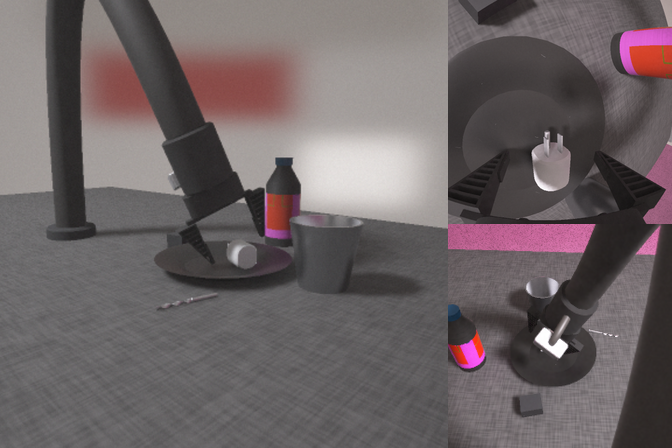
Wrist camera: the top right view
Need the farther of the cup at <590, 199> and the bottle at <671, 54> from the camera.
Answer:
the cup
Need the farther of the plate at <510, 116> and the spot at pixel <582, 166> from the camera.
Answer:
the spot at pixel <582, 166>
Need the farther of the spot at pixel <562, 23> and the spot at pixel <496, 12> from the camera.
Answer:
the spot at pixel <562, 23>
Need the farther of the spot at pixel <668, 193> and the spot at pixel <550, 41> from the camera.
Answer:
the spot at pixel <668, 193>
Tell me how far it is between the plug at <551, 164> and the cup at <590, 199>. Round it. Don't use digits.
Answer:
ten centimetres
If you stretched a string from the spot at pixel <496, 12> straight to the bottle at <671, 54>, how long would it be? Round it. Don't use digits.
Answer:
sixteen centimetres
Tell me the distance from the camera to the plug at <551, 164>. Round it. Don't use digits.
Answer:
ten centimetres
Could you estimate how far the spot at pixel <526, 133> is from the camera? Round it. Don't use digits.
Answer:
twelve centimetres
